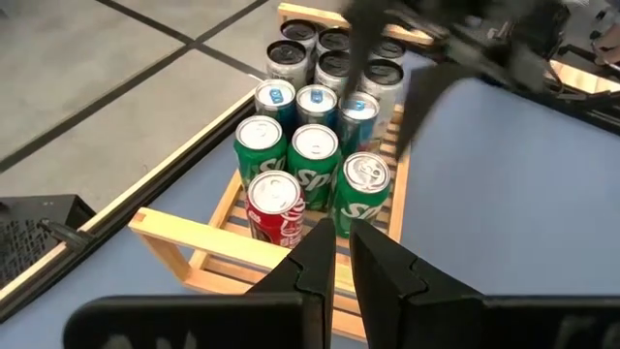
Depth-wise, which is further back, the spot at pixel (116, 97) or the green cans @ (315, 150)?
The spot at pixel (116, 97)

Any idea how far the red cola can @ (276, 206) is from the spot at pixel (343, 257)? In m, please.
0.147 m

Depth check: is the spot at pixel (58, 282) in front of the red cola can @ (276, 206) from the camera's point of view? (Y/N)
N

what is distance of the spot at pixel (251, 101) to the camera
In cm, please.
57.7 cm

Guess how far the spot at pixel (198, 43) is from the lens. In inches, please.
86.0 in

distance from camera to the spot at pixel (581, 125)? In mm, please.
623 mm

